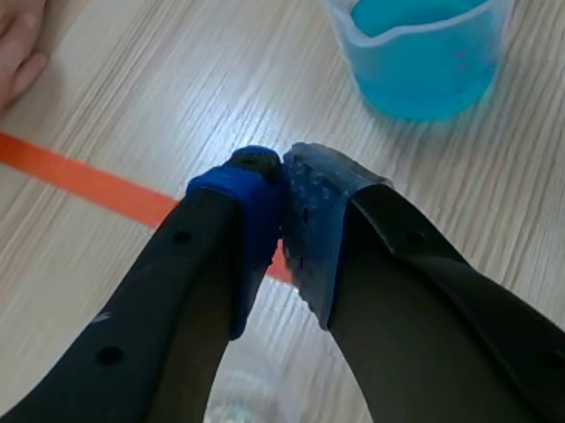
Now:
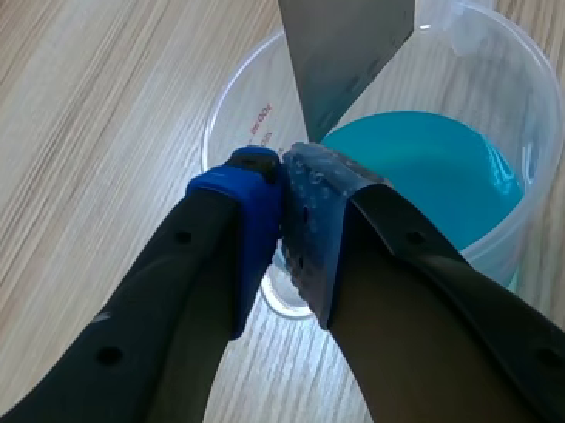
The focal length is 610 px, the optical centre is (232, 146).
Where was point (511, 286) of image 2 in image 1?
[489, 93]
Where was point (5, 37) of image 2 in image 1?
out of view
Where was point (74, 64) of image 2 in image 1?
out of view
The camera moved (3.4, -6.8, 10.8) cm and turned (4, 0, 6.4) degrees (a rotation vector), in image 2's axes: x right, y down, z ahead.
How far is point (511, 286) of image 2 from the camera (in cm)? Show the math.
In image 1: (489, 93)
Lens distortion: small
Corrected for the turn = (489, 93) rotated by (-4, 0, -6.4) degrees = (483, 108)
Disparity in y = 108 − 286 = -178 px
Pixels from centre = 108 − 146 = -38 px
Depth = (focal length × move down − pixels from centre × move ahead) / disparity = (610 × (-6.8) − (-38) × 10.8) / (-178) = (-4148 − (-410.4)) / (-178) = -3737.6 / (-178) = 21.0 cm
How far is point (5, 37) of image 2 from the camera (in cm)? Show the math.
In image 1: out of view, so can't triangulate
Depth ≈ 39.3 cm
